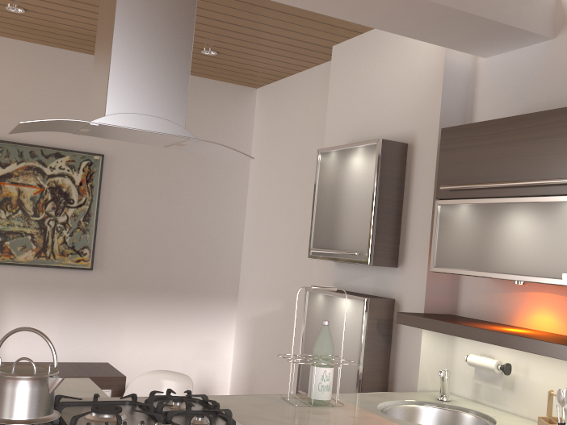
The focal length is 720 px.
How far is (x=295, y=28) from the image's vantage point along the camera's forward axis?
3942 mm

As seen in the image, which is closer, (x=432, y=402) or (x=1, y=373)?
(x=1, y=373)

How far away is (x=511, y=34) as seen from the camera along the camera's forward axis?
2868 millimetres

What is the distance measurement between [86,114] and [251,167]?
4.13 ft

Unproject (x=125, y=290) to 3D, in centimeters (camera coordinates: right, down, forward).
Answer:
(-111, 55, 505)

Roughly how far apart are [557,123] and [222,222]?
10.8 feet

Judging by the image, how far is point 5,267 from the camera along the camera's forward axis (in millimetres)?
4699

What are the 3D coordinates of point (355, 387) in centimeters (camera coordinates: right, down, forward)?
(34, 82, 333)

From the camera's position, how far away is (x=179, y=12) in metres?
2.25

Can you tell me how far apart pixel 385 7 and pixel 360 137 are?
118 centimetres

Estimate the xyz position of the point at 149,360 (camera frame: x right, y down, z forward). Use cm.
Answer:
(-95, 106, 512)

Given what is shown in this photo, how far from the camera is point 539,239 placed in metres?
2.43

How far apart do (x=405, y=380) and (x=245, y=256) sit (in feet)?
7.67

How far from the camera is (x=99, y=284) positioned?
196 inches

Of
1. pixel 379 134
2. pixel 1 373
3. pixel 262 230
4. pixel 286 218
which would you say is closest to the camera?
pixel 1 373

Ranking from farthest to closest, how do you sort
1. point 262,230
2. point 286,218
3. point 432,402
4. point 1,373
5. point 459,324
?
1. point 262,230
2. point 286,218
3. point 432,402
4. point 459,324
5. point 1,373

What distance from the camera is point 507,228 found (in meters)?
2.57

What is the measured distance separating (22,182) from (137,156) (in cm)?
79

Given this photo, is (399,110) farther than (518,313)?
Yes

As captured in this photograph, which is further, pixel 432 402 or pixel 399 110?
pixel 399 110

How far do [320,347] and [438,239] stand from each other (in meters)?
0.67

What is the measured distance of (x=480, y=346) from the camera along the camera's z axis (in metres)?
3.06

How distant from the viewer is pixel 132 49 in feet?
7.15
